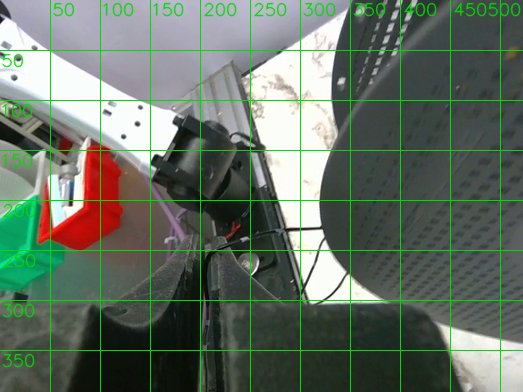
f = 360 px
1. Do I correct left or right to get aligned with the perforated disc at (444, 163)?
right
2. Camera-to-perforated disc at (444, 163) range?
8.3 centimeters
